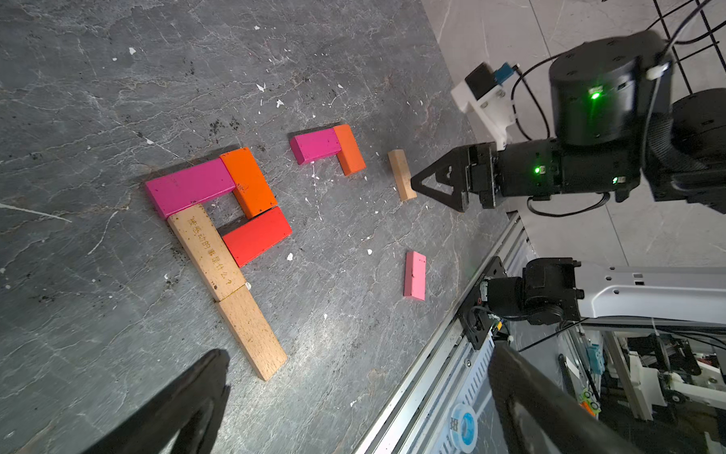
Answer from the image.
### Is pixel (328, 365) less than 38 centimeters away from where the picture was taken? Answer yes or no.
Yes.

### Based on this photo, what's the distance between pixel (76, 247) and pixel (391, 331) (centimetres)? Round it.
30

### Say how far pixel (40, 220) is from pixel (328, 365). Measure in centimetres. Round it.
25

### How far is pixel (87, 5) from pixel (556, 399) (centimetres)? Round it.
36

### I need to know which of pixel (556, 399) and pixel (76, 247) is farther from the camera.
pixel (76, 247)

### is pixel (87, 5) nearer to camera compared to pixel (40, 220)
Answer yes or no.
No.

